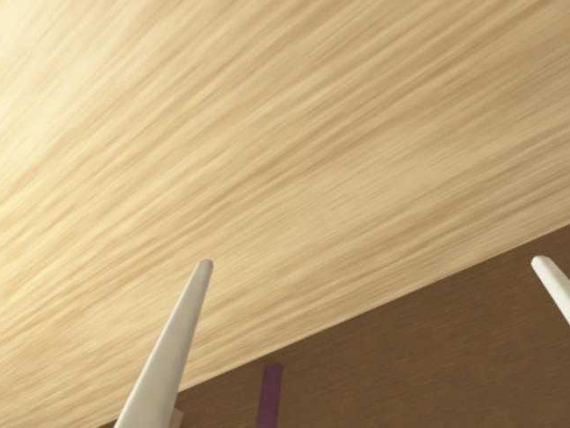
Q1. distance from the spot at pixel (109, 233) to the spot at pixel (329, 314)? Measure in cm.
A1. 23.2 cm

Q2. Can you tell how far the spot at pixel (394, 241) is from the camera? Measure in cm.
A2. 33.3 cm

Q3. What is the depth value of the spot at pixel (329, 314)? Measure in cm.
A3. 39.8 cm

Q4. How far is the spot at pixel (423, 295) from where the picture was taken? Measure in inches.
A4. 62.6 in

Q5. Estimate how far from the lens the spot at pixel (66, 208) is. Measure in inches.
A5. 13.6 in

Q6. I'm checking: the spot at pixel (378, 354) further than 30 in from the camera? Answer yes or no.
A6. yes

